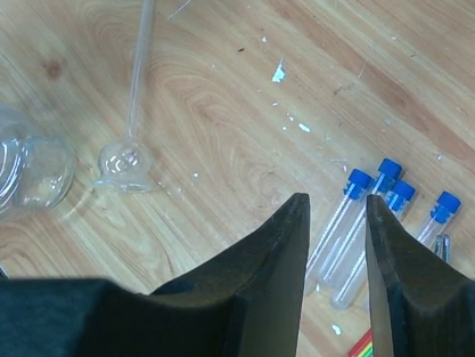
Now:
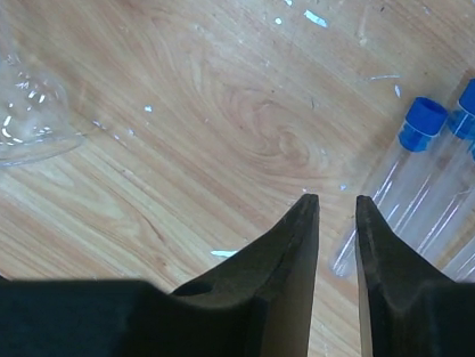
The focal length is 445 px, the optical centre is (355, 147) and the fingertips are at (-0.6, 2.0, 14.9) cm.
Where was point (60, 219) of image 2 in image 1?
[103, 254]
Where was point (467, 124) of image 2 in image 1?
[383, 182]
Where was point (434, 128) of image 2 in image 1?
[364, 184]
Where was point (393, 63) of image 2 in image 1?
[343, 152]
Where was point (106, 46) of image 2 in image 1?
[184, 137]
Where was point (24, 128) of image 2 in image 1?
[111, 185]
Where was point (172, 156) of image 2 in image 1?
[200, 207]
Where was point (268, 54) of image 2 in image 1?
[275, 145]
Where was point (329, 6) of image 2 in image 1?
[312, 121]
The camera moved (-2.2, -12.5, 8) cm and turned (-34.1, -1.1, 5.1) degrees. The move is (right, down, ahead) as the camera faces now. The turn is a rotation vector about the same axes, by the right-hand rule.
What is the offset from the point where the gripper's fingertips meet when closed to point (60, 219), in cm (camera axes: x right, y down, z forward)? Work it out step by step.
In image 1: (103, 254)
Lens distortion: small
With the camera's turn undone = (103, 254) rotated by (34.1, 1.1, -5.1) degrees = (107, 4)
Disparity in y = 4 - 219 = -215 px
Pixels from centre = 4 - 147 = -143 px
Depth = (focal length × move down - pixels from centre × move ahead) / disparity = (445 × (-12.5) - (-143) × 8) / (-215) = (-5562.5 - (-1144)) / (-215) = -4418.5 / (-215) = 20.6 cm
Right of the camera ≈ -13.8 cm
Down from the camera ≈ 3.4 cm
Offset = (right, down, depth) - fingertips = (-13.8, 3.4, 20.6) - (-0.6, 2.0, 14.9) = (-13.2, 1.4, 5.7) cm
Between the fingers? no
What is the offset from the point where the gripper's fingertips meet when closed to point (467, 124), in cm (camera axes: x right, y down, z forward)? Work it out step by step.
In image 1: (383, 182)
Lens distortion: small
With the camera's turn undone = (383, 182) rotated by (34.1, 1.1, -5.1) degrees = (387, -109)
Disparity in y = -109 - 124 = -233 px
Pixels from centre = -109 - 147 = -256 px
Depth = (focal length × move down - pixels from centre × move ahead) / disparity = (445 × (-12.5) - (-256) × 8) / (-233) = (-5562.5 - (-2048)) / (-233) = -3514.5 / (-233) = 15.1 cm
Right of the camera = (x - centre x) × depth / focal length = (467 - 355) × 15.1 / 445 = 3.8 cm
Down from the camera = (y - centre y) × depth / focal length = (124 - 147) × 15.1 / 445 = -0.8 cm
Offset = (right, down, depth) - fingertips = (3.8, -0.8, 15.1) - (-0.6, 2.0, 14.9) = (4.4, -2.8, 0.2) cm
Between the fingers? no
